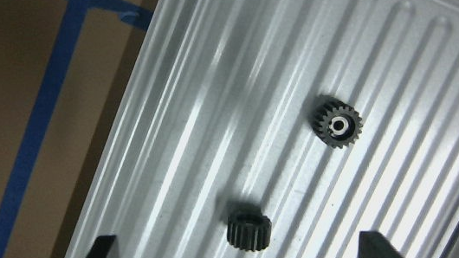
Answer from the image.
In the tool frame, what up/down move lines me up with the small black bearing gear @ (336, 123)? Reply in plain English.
In the gripper's frame, the vertical correction needed to align with the small black bearing gear @ (336, 123) is 4.1 centimetres up.
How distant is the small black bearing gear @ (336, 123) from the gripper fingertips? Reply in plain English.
About 7.8 centimetres from the small black bearing gear @ (336, 123).
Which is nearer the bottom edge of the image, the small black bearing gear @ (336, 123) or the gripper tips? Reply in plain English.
The gripper tips are closer to the bottom edge than the small black bearing gear @ (336, 123).
